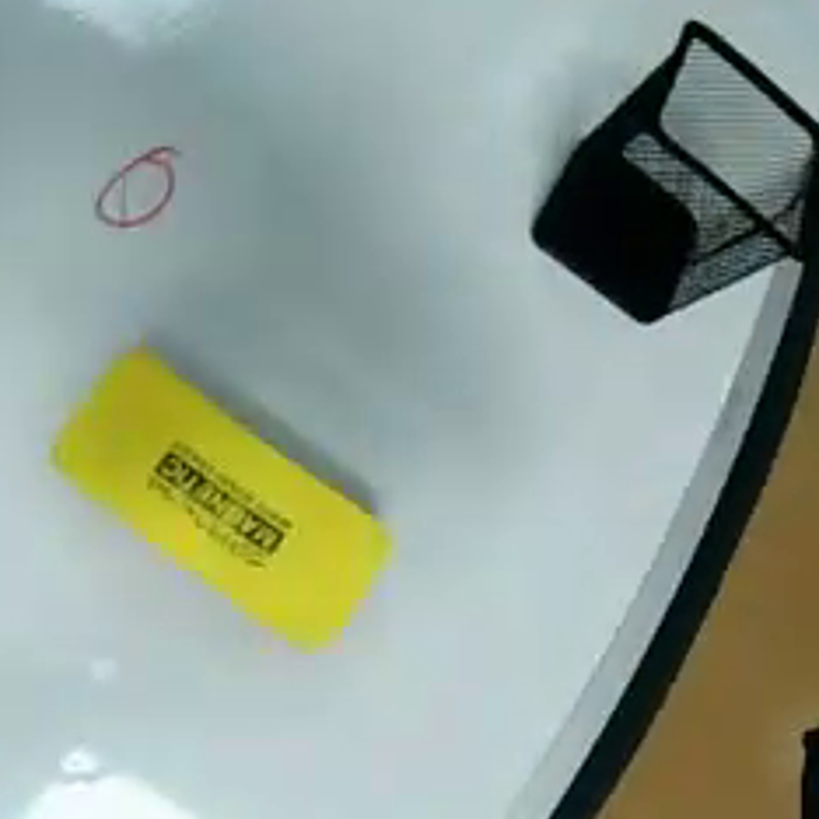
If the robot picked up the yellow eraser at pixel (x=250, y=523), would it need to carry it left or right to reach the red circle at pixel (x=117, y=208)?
left

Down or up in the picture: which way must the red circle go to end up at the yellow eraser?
down

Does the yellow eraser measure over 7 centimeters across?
no

